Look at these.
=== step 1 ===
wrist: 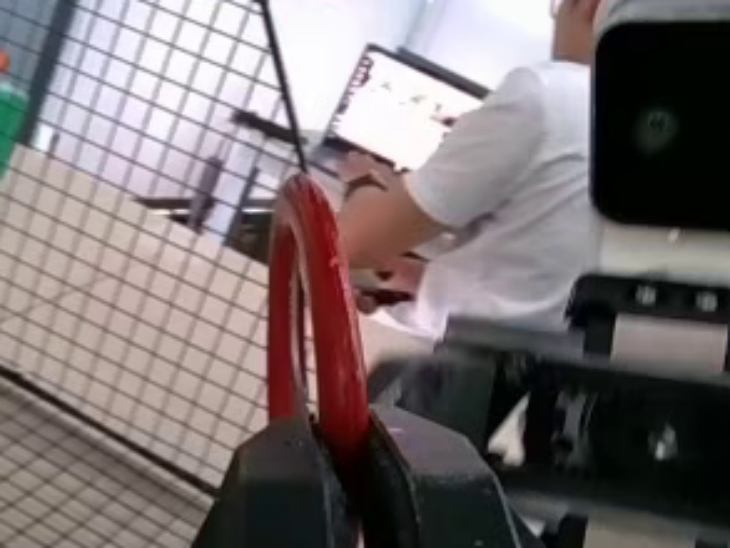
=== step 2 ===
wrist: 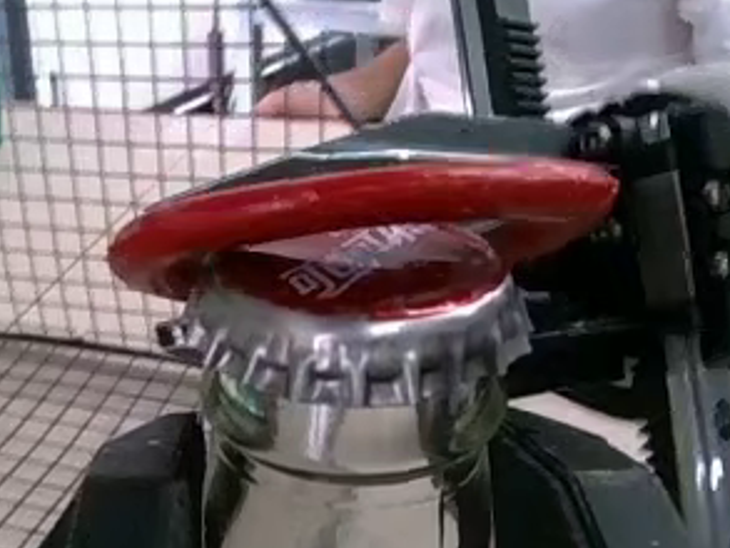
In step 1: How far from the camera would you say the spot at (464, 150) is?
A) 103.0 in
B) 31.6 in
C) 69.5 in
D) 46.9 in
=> D) 46.9 in
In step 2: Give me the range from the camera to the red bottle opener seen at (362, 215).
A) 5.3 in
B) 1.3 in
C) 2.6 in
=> C) 2.6 in
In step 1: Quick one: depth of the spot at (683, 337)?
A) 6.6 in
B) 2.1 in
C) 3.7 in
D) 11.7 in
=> A) 6.6 in
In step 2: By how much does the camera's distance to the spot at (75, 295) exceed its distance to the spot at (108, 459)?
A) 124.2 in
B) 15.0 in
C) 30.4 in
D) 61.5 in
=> B) 15.0 in
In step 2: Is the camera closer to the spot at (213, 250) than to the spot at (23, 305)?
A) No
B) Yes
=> B) Yes
